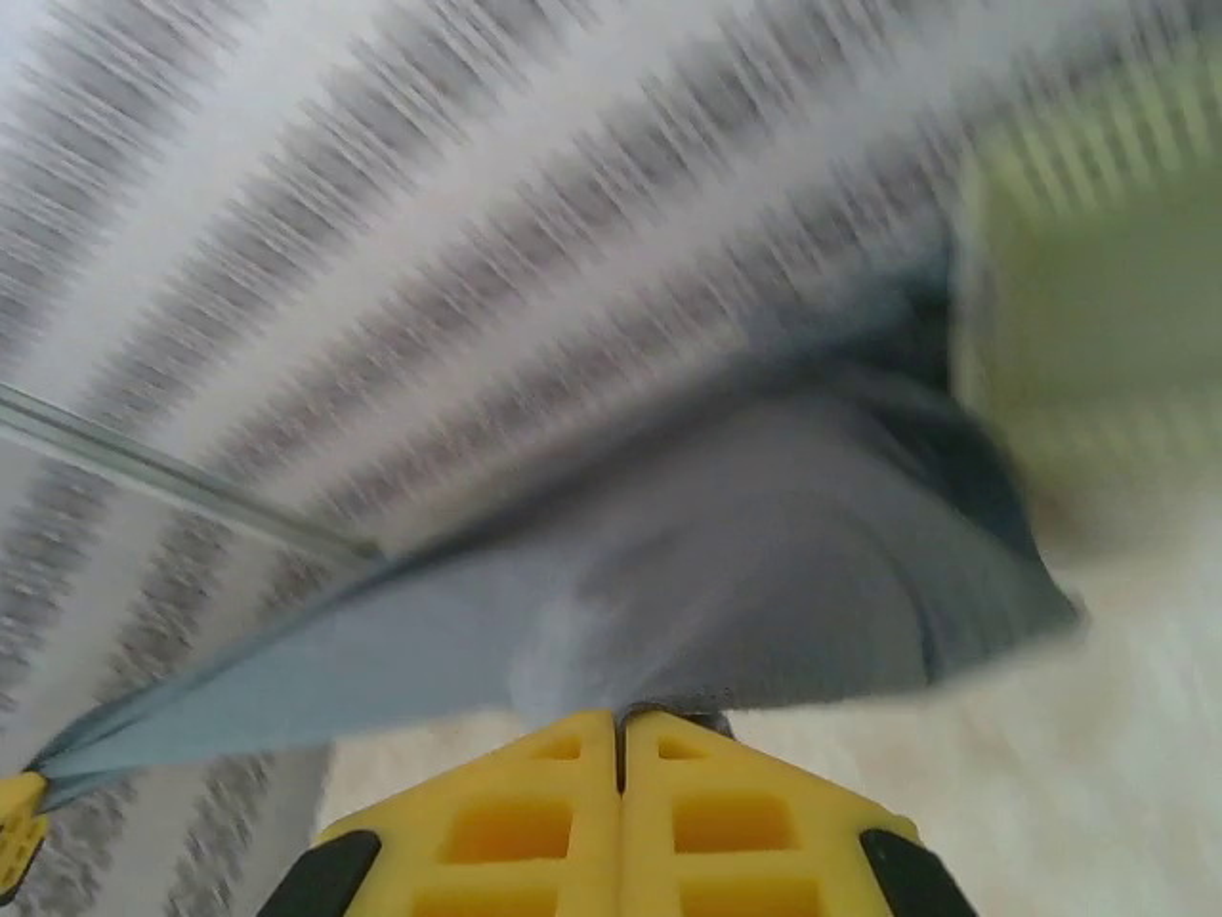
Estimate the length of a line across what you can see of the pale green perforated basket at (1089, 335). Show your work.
Real size ≈ 21.7 cm
Opposite edges: (1088, 92), (1088, 474)
Size in pixels = 474 − 92 = 382 px
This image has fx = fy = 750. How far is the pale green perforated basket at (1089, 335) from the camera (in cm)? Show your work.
Distance = focal length × real size ÷ size in pixels = 750 × 21.7 ÷ 382 = 42.6 cm
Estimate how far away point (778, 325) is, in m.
0.633
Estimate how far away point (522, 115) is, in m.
0.492
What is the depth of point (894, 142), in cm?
48.9
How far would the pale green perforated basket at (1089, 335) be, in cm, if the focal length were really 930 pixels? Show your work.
Distance = focal length × real size ÷ size in pixels = 930 × 21.7 ÷ 382 = 52.8 cm
